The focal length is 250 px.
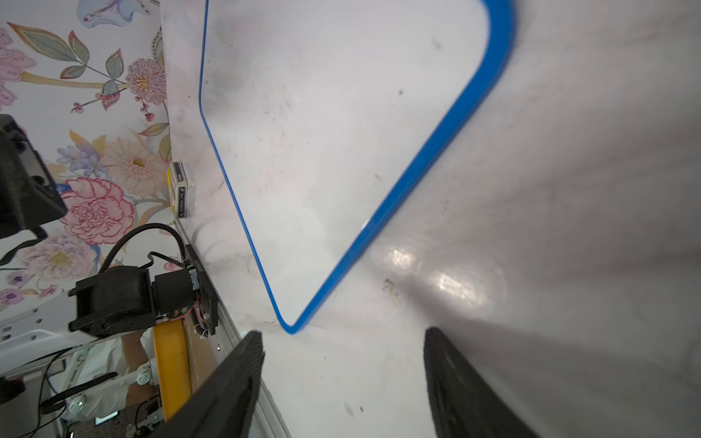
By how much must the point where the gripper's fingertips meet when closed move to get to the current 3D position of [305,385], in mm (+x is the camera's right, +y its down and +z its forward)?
(-28, 70, 87)

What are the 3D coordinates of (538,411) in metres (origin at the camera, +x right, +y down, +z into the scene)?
(0.059, 0.056, 0.074)

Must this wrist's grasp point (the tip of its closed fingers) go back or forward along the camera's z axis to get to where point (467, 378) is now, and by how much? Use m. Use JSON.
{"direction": "back", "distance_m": 0.026}

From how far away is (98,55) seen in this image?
522 mm

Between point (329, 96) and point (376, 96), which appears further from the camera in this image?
point (329, 96)

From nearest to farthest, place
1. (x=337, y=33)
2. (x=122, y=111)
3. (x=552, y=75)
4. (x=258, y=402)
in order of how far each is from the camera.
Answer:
1. (x=552, y=75)
2. (x=337, y=33)
3. (x=258, y=402)
4. (x=122, y=111)

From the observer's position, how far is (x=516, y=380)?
0.077 meters

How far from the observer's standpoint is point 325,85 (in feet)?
0.414

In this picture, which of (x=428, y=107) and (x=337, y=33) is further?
(x=337, y=33)

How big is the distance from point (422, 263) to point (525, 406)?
0.163ft

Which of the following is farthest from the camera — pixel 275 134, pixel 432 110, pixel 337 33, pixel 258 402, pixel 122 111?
pixel 122 111

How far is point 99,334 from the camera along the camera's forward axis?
0.341m

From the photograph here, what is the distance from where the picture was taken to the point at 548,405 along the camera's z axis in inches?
2.82

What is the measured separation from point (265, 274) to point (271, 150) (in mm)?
101

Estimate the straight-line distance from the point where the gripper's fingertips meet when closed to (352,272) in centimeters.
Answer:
4.0

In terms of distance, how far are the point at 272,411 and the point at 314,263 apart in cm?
18.1

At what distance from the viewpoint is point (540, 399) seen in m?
0.073

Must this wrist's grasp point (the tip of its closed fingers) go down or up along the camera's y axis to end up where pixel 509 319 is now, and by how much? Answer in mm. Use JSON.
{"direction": "up", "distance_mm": 19}

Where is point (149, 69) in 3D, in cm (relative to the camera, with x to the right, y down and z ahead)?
(-45.7, -31.4, 57.8)

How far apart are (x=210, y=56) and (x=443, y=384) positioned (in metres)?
0.333

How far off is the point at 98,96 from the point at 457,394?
78.7cm

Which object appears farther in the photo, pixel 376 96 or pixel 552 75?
pixel 376 96

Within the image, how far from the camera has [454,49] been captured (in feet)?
0.256

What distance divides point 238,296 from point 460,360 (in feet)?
0.867

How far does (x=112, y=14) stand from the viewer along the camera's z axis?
1.707ft

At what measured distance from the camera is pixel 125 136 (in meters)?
0.578

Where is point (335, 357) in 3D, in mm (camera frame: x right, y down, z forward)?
(-4, 83, 150)
